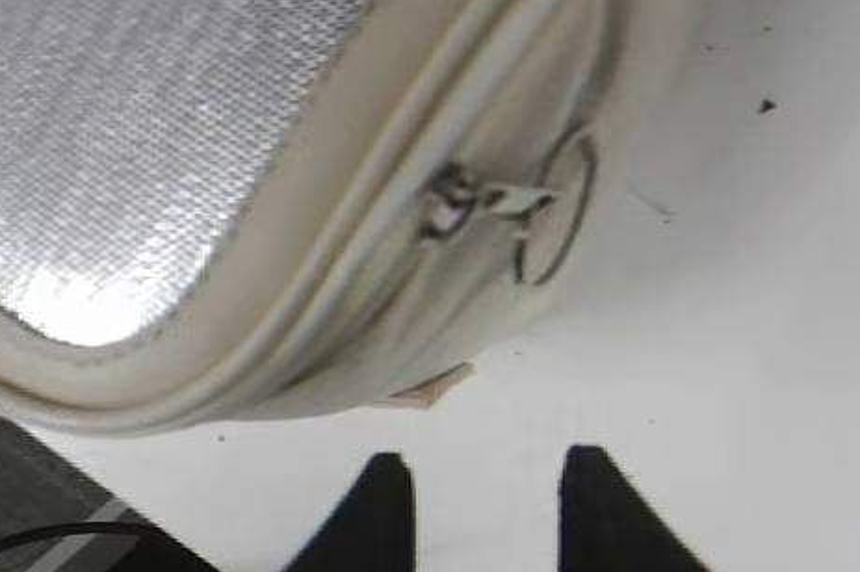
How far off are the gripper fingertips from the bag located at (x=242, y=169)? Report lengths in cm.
6 cm.

